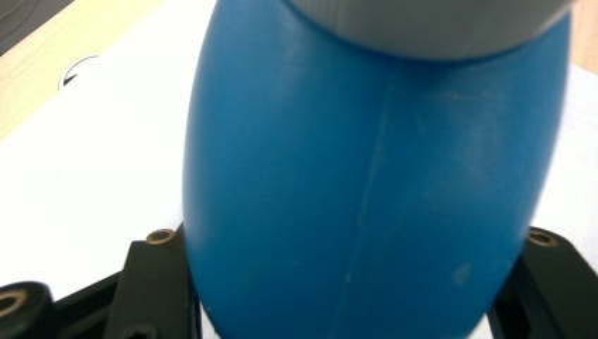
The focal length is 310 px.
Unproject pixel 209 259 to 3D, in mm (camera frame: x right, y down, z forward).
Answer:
(-19, 19, 65)

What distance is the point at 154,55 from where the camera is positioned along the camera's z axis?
242 millimetres

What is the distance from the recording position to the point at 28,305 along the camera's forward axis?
5.9 cm

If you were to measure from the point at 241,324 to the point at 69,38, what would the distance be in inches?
12.67

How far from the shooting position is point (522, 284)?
0.07 meters

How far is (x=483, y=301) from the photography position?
0.215 feet

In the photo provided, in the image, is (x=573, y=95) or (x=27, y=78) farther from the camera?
(x=27, y=78)

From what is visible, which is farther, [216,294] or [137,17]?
[137,17]

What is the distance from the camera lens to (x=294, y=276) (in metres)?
0.06

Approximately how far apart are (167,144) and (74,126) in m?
0.07

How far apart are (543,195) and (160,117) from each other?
0.27 metres

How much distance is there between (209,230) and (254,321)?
2.1 centimetres

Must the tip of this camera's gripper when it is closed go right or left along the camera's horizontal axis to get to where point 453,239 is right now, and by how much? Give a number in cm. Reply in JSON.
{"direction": "right", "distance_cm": 1.9}

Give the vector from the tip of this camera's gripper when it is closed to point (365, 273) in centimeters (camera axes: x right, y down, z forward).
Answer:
(0.3, 1.2, -5.6)

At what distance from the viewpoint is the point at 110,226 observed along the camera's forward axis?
19.5 centimetres

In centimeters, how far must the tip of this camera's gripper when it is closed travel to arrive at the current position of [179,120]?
15.1

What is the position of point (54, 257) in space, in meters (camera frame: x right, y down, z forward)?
(-0.151, 0.054, 0.187)

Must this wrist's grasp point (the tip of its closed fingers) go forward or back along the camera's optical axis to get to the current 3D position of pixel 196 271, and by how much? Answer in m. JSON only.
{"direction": "back", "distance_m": 0.045}

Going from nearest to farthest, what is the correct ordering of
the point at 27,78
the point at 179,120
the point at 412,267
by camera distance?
the point at 412,267
the point at 179,120
the point at 27,78

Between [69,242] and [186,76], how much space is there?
13.8 centimetres

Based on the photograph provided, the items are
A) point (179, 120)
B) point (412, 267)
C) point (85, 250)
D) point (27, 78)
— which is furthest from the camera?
point (27, 78)

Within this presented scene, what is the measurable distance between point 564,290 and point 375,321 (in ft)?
0.13

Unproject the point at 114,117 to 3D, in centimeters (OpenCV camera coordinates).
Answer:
(-13.5, -3.8, 22.2)

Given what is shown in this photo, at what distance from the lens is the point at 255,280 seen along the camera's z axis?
0.199 ft

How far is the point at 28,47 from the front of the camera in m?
0.27

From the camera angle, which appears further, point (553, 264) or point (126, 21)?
point (126, 21)

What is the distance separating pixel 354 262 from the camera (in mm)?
57
